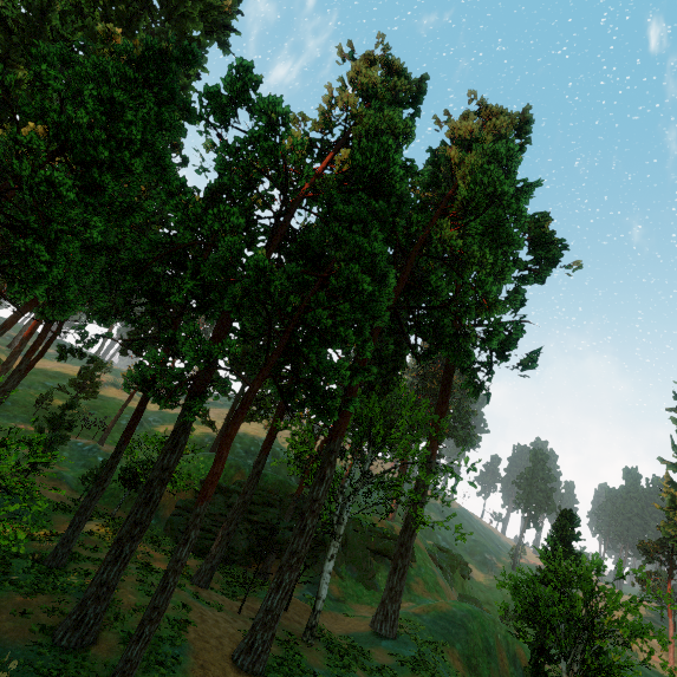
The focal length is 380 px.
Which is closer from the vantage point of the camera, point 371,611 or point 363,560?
point 371,611

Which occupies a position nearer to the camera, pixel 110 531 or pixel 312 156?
pixel 110 531

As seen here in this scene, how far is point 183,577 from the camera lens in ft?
77.2

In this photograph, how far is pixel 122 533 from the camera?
14.0m

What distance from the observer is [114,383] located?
72854mm

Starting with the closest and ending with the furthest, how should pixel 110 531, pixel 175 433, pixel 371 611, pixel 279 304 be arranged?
pixel 175 433 < pixel 279 304 < pixel 110 531 < pixel 371 611

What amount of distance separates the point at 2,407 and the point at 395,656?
48580mm

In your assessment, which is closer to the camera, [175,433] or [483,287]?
[175,433]

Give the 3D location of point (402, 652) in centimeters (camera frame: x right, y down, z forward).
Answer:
(452, 2215, 2579)

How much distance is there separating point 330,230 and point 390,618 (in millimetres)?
28120

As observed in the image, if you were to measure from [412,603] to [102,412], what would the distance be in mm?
49931

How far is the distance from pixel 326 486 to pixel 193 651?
27.7ft

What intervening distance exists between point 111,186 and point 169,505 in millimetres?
29617

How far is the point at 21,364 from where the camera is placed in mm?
29965

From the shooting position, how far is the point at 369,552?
40.7m

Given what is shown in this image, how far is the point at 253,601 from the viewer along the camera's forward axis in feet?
83.2

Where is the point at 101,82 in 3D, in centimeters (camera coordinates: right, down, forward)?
(-934, -1008, 1535)

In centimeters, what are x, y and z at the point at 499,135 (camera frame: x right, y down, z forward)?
(1355, -1703, 3236)

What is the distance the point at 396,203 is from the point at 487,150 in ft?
31.5

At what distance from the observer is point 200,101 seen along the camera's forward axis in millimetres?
17829

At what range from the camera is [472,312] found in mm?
26828

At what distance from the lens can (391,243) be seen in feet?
73.6

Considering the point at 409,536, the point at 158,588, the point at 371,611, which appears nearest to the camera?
the point at 158,588
